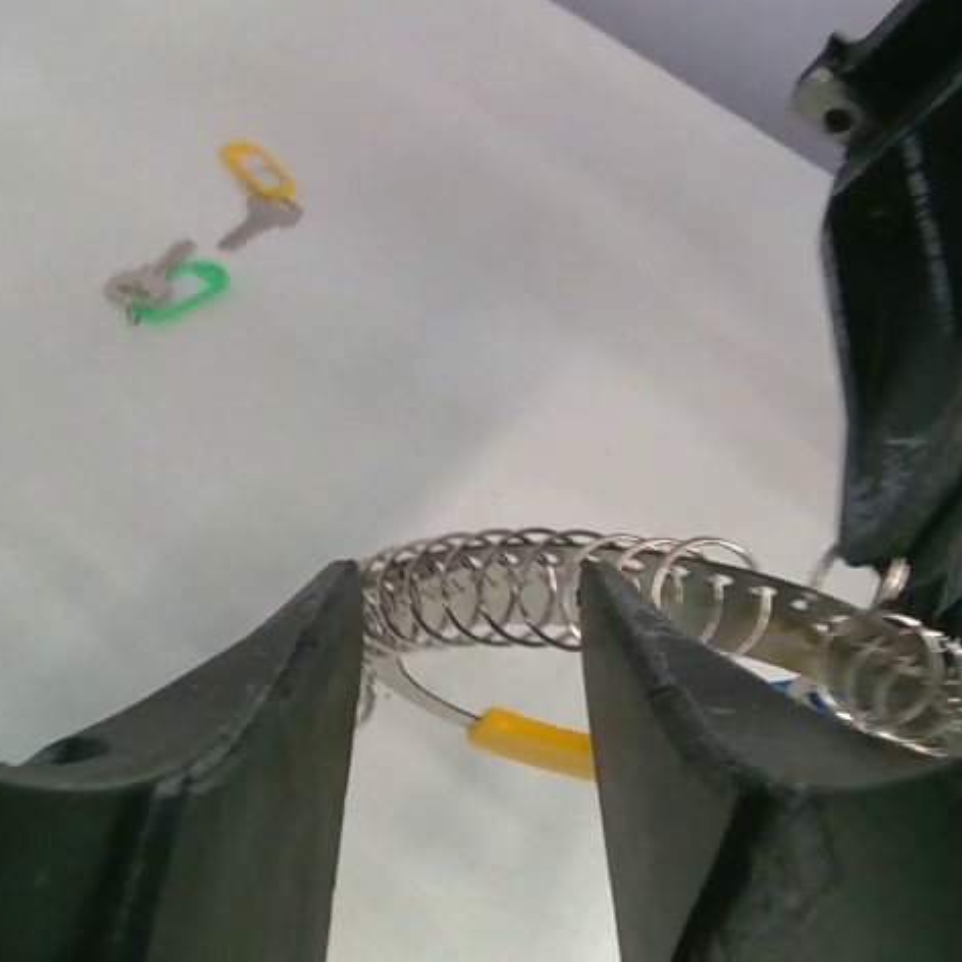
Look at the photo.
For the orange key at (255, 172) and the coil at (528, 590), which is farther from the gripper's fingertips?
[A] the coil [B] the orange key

B

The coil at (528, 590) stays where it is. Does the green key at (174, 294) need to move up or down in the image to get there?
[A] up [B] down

B

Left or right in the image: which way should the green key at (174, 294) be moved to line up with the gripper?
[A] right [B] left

A

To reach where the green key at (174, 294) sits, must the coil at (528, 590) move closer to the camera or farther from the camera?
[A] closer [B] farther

B

